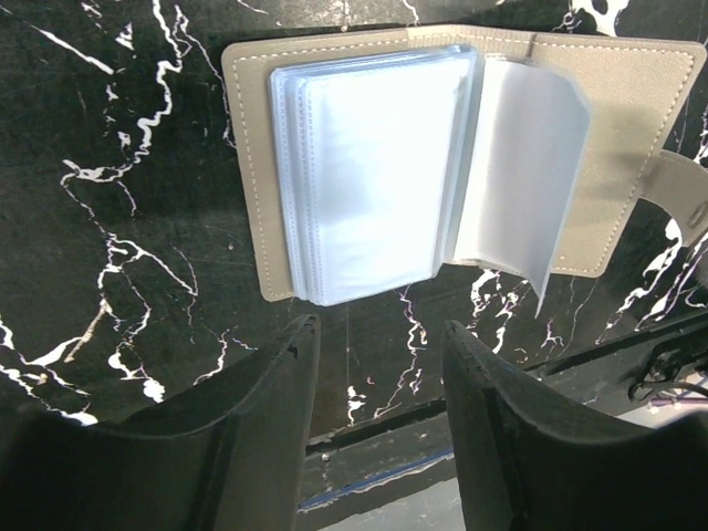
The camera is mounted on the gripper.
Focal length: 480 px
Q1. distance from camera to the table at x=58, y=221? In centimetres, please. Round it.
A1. 16 centimetres

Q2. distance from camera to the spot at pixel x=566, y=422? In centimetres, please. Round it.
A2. 7 centimetres

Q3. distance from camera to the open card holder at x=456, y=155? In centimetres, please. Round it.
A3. 17 centimetres

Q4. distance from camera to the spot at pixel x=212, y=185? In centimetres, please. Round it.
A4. 17 centimetres

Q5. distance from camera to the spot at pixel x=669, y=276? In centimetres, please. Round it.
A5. 32 centimetres

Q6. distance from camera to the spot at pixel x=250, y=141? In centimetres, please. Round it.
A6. 15 centimetres

